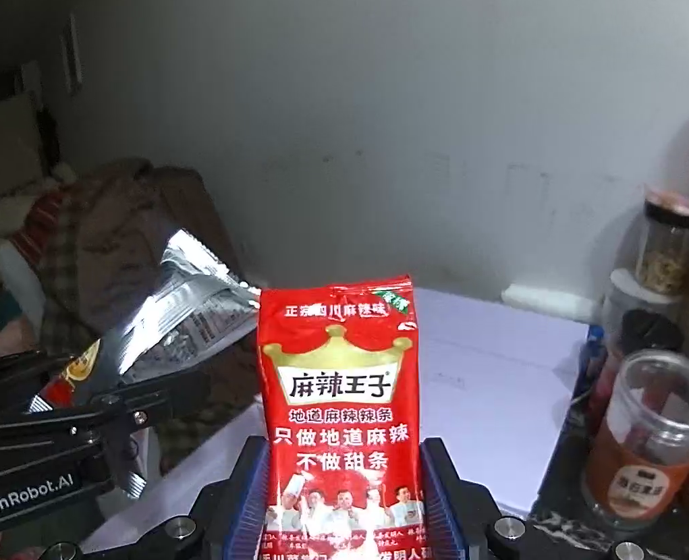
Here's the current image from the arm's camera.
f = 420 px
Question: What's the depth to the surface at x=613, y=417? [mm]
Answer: 223 mm.

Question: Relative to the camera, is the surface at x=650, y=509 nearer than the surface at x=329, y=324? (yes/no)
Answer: No.

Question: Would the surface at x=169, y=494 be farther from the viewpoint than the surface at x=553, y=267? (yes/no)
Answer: No.

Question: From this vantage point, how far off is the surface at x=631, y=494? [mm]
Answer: 202 mm.

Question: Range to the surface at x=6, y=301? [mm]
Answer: 1328 mm.

